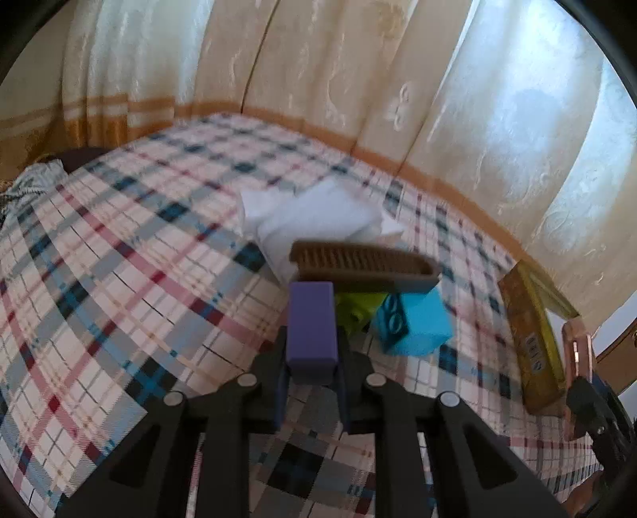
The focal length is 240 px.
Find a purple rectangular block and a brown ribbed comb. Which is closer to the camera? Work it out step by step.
Purple rectangular block: pixel (311, 330), depth ≈ 9.6 cm
Brown ribbed comb: pixel (358, 264), depth ≈ 12.7 cm
Compare the depths: 9.6 < 12.7
Closer: purple rectangular block
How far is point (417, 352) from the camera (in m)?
0.148
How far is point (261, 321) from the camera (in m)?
0.140
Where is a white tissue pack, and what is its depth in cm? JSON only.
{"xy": [318, 215], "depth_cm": 15.2}
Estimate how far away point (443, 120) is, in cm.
27.3
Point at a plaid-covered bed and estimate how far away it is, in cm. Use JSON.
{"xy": [118, 246], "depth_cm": 13.7}
